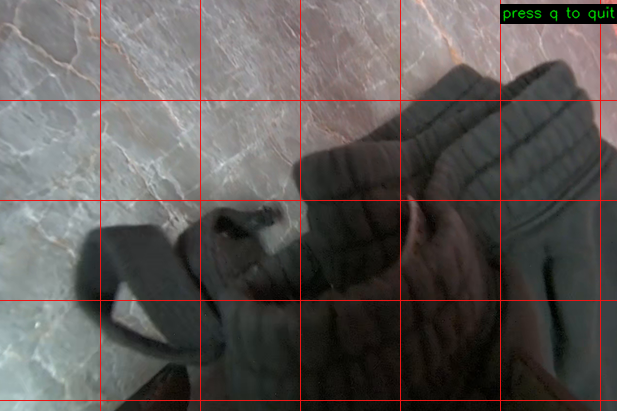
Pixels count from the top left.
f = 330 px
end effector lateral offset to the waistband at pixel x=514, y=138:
Right by 7 cm
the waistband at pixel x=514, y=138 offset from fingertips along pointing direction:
7 cm
